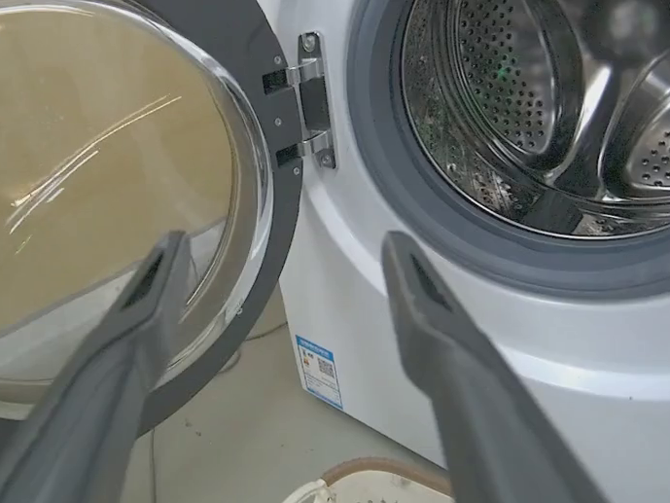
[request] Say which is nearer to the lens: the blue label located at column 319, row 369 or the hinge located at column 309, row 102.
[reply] The hinge.
